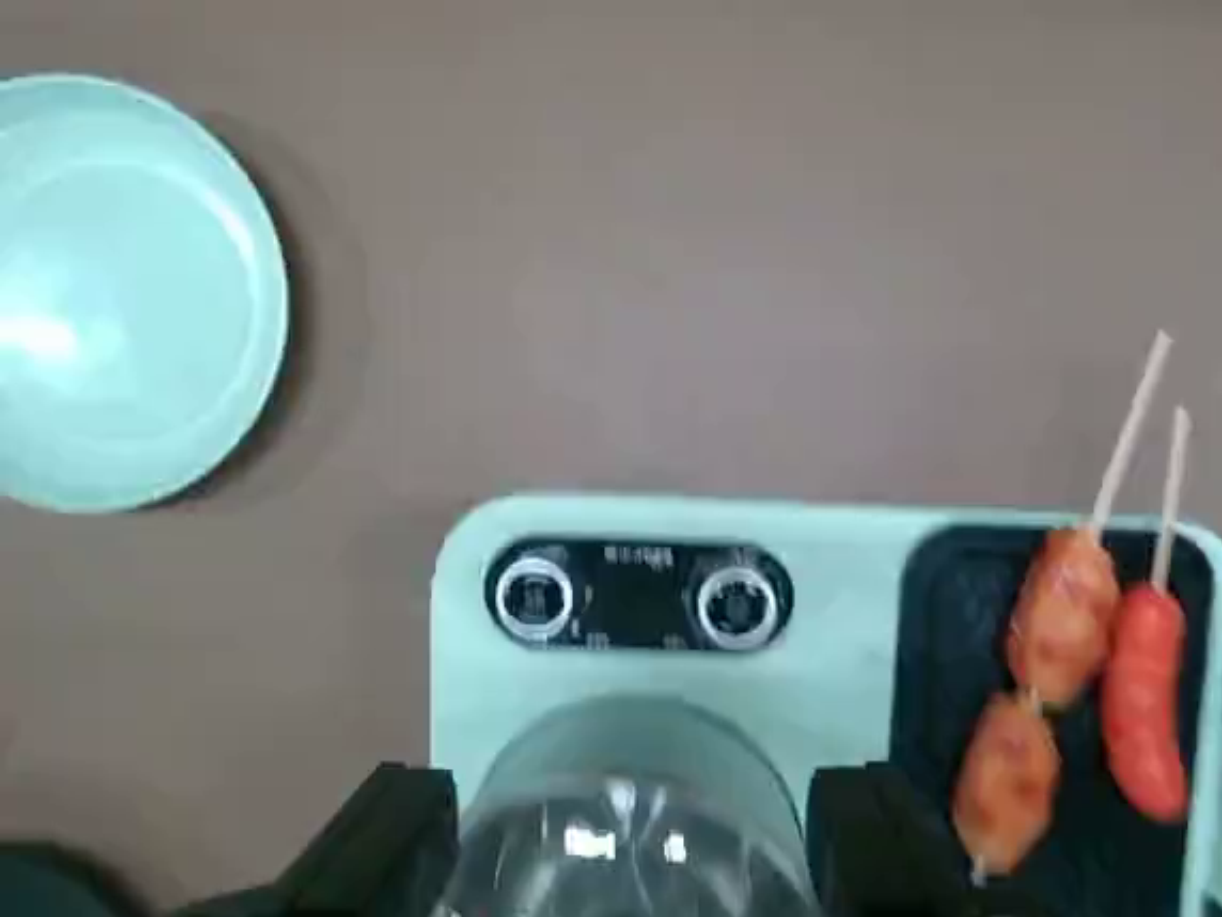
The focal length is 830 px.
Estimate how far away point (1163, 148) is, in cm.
39.3
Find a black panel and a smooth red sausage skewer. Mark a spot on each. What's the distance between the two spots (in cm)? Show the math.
Black panel: pixel (637, 597), depth ≈ 36.1 cm
Smooth red sausage skewer: pixel (1146, 704), depth ≈ 34.0 cm
Offset across the image ≈ 21.6 cm
Depth offset = 36.1 - 34.0 = 2.1 cm
Straight-line distance = √(offset across the image² + depth offset²) = √(21.6² + 2.1²) = 21.7 cm
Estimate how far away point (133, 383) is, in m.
0.404
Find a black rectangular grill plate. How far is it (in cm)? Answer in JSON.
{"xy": [934, 642], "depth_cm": 36.3}
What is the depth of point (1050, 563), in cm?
34.5
